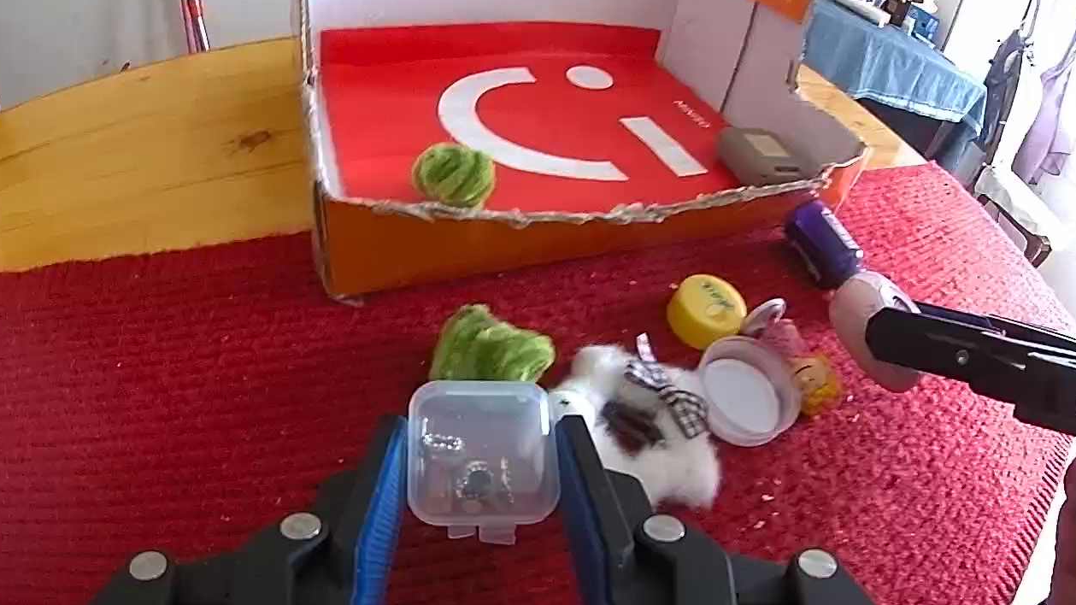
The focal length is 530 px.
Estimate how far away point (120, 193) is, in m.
0.220
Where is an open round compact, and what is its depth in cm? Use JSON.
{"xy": [746, 402], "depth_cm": 16.4}
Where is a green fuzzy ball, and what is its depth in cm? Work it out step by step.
Position in the image: (491, 346)
Opposite edges: (436, 341), (553, 343)
Size in pixels = √((553 - 436)² + (343 - 341)²) = 117 px
Real size ≈ 3.4 cm
Depth = focal length · real size / size in pixels = 530 · 3.4 / 117 = 15.4 cm
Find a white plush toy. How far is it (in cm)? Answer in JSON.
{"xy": [651, 431], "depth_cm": 14.5}
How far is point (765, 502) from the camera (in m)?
0.143
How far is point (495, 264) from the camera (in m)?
0.190
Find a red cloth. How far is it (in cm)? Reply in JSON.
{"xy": [138, 388], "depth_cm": 14.7}
